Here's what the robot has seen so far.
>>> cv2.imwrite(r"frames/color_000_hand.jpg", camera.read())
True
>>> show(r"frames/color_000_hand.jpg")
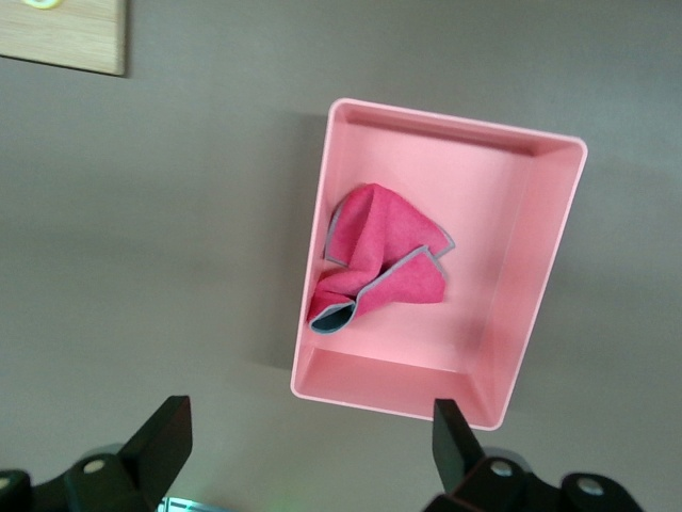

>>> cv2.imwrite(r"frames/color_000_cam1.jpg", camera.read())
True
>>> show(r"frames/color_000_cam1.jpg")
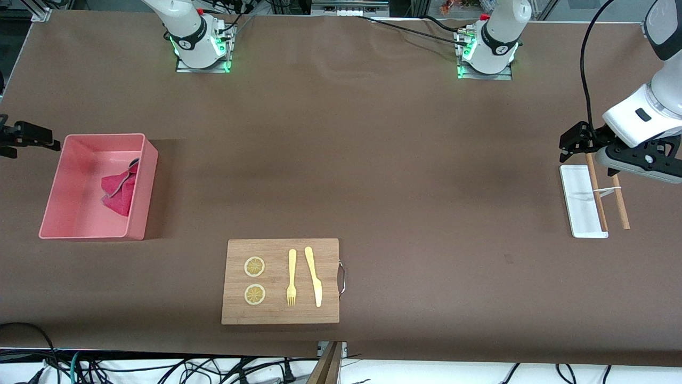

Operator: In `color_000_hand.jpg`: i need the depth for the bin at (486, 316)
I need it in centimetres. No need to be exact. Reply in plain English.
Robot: The distance from the camera to the bin at (486, 316) comes out to 53 cm.
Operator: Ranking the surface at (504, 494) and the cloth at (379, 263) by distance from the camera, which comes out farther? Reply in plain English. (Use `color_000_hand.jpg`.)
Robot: Of the surface at (504, 494) and the cloth at (379, 263), the one farther from the camera is the cloth at (379, 263).
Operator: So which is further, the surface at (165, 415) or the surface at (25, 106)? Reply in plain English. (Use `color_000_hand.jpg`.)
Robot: In terms of distance to the camera, between the surface at (165, 415) and the surface at (25, 106) the larger belongs to the surface at (25, 106).
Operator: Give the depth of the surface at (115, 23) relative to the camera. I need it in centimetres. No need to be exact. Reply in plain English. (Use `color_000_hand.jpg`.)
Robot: The surface at (115, 23) has a depth from the camera of 45 cm.
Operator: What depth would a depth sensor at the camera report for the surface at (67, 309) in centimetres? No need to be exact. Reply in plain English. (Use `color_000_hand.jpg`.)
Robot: The estimated depth of the surface at (67, 309) from the camera is 56 cm.
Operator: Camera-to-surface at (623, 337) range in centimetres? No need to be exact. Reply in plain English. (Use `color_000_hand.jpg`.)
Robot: Along the camera's viewing axis, the surface at (623, 337) is 52 cm out.
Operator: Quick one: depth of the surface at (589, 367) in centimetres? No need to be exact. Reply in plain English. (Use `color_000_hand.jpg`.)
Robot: The distance between the lens and the surface at (589, 367) is 54 cm.
